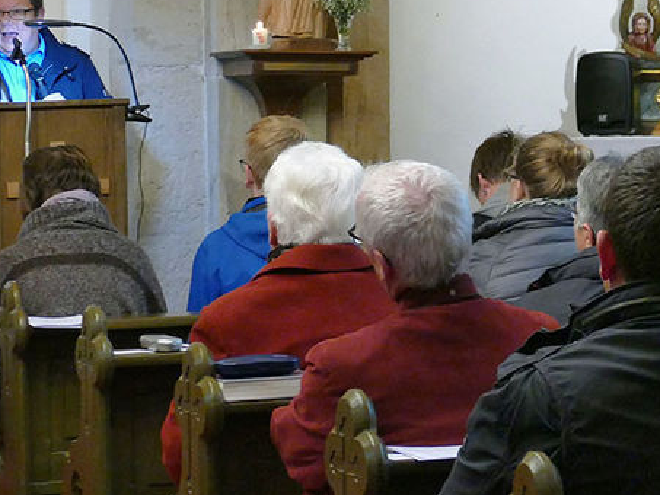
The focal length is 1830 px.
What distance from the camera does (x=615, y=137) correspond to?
919 cm

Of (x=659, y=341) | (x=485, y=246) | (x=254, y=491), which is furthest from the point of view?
(x=485, y=246)

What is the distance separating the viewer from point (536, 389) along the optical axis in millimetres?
2472

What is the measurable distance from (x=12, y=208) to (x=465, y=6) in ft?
12.6

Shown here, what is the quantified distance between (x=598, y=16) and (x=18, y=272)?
551 centimetres

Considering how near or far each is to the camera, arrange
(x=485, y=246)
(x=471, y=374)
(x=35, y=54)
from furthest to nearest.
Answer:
(x=35, y=54)
(x=485, y=246)
(x=471, y=374)

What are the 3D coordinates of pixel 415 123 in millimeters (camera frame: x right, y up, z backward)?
(459, 665, -9758)

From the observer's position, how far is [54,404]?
16.8 feet

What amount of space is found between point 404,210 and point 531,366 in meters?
0.74

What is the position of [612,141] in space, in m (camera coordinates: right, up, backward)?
(1.41, 0.53, -9.06)

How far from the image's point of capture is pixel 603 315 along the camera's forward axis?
2.55 metres

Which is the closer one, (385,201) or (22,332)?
(385,201)

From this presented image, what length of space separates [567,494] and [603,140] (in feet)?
22.2

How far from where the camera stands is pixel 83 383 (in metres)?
4.36

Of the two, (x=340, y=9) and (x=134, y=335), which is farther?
(x=340, y=9)

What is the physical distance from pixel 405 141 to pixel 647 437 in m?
7.32

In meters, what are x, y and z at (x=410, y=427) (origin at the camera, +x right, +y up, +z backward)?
(0.13, -0.30, -3.09)

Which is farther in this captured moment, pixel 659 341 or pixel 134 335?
pixel 134 335

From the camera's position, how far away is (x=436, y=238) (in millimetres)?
3187

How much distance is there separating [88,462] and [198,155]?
4229 millimetres

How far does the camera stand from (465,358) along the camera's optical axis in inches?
123

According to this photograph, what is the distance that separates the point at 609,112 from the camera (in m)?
9.45

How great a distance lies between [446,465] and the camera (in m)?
2.87
